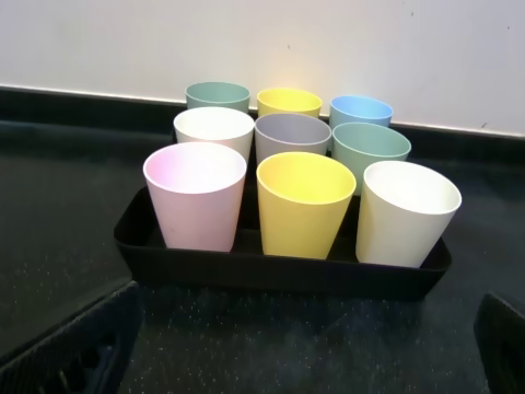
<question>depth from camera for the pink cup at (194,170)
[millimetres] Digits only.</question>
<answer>300</answer>
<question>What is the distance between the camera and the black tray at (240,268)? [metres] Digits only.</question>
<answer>0.271</answer>
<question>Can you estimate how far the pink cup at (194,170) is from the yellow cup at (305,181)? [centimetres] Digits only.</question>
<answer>9.6</answer>
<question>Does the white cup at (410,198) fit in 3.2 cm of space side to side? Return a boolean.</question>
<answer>false</answer>
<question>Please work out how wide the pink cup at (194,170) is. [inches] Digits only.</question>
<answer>2.5</answer>
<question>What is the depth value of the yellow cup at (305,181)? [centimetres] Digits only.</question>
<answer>31.2</answer>
